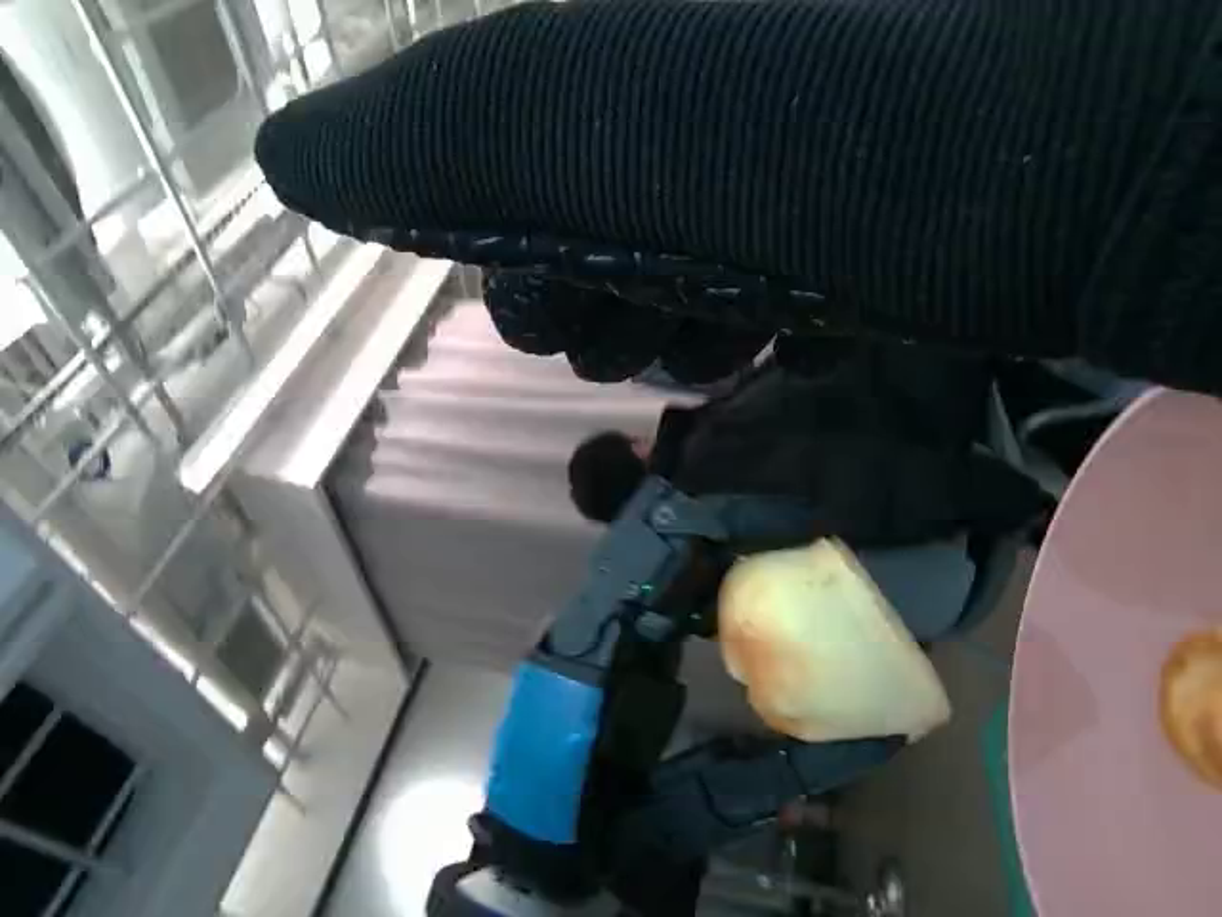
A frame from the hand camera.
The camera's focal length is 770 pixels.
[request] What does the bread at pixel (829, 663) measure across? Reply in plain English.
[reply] Around 4.3 cm across.
